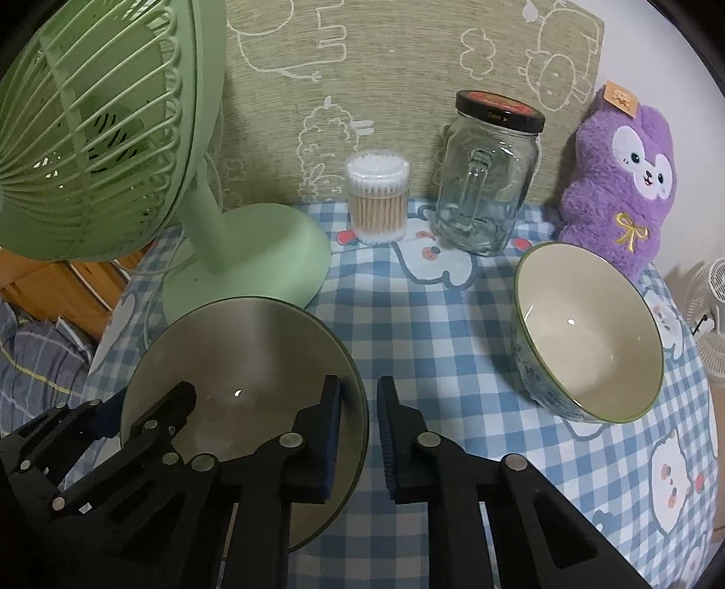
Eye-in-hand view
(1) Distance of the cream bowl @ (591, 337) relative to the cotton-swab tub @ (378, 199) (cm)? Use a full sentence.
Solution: Taking depth into account, the cotton-swab tub @ (378, 199) and the cream bowl @ (591, 337) are 20.2 cm apart.
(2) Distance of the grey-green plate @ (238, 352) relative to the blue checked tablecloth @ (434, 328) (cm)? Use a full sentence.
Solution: Taking depth into account, the blue checked tablecloth @ (434, 328) and the grey-green plate @ (238, 352) are 13.6 cm apart.
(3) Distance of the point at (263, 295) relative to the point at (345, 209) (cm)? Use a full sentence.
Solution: Taking depth into account, the point at (345, 209) and the point at (263, 295) are 14.0 cm apart.
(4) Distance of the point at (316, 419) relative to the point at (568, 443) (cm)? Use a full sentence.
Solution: Taking depth into account, the point at (568, 443) and the point at (316, 419) are 17.9 cm apart.
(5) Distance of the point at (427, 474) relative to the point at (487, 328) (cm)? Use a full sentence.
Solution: Taking depth into account, the point at (487, 328) and the point at (427, 474) are 16.1 cm apart.
